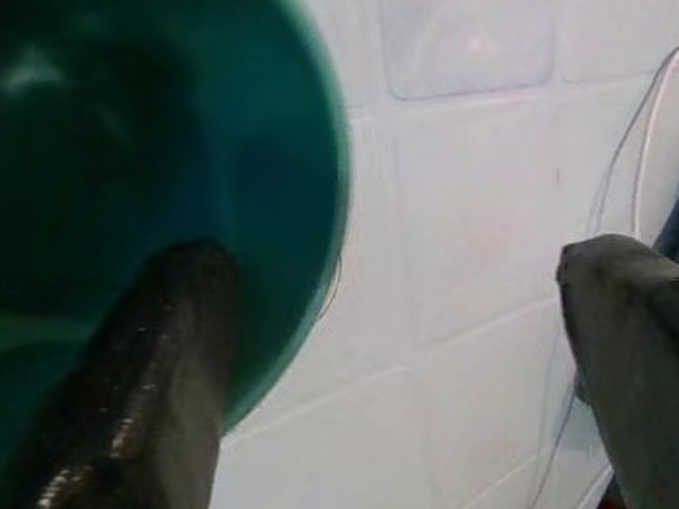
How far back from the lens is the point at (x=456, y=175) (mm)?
Somewhere near 250mm.
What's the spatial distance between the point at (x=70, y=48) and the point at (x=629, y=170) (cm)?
Best guess: 29.2cm.
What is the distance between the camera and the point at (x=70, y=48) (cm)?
The depth is 12.0cm.
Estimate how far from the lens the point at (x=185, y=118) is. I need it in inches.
Roughly 5.0in from the viewpoint.
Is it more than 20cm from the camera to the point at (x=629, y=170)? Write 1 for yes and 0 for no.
1
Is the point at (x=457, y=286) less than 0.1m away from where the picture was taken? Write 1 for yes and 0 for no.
0
